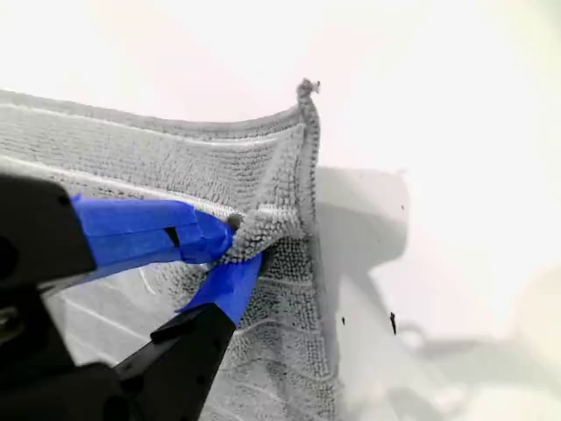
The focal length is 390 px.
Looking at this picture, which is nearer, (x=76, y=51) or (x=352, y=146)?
(x=352, y=146)

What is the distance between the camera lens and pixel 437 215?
0.150 m

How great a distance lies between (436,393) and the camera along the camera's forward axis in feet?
0.533

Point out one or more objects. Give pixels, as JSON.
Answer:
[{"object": "towel", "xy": [176, 167]}]

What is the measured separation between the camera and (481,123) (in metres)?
0.136

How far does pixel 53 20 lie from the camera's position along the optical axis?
241mm

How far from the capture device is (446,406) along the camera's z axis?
16.1 centimetres

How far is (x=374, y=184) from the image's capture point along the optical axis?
6.27 inches

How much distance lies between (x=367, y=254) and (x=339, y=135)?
5.1 cm

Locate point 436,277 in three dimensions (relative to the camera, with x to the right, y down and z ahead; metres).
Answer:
(0.060, 0.027, 0.156)

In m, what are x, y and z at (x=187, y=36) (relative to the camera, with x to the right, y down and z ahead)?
(-0.047, -0.084, 0.193)

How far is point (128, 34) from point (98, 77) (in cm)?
3.1

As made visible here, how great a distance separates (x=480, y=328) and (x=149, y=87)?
189 mm

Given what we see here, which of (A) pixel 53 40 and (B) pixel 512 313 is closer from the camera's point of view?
(B) pixel 512 313

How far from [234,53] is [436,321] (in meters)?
0.145

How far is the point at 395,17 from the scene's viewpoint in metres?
0.143

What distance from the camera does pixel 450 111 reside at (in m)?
0.140
